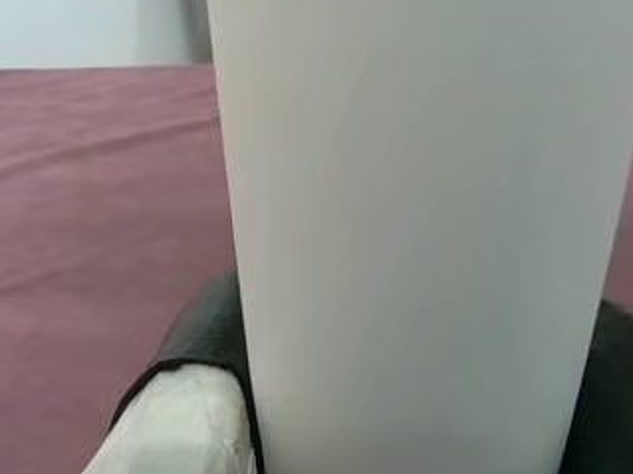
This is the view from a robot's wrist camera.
greater camera distance (the surface at (491, 469), the surface at (62, 403)):
the surface at (62, 403)
depth gap the surface at (72, 401) vs the surface at (501, 439):
9 in
camera range to the surface at (562, 425):
3 in
estimated depth of the surface at (290, 78):
2 in
